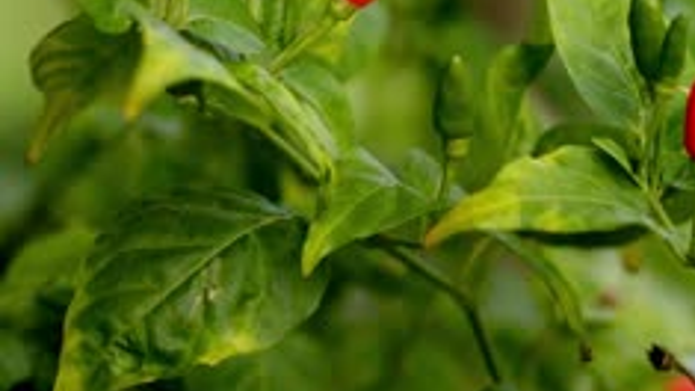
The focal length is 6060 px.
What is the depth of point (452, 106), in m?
1.399
